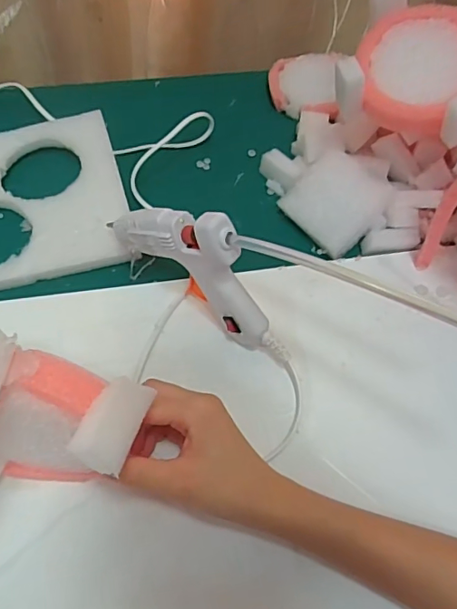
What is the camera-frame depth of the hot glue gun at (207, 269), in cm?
38.0
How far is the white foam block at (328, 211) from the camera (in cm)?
45.3
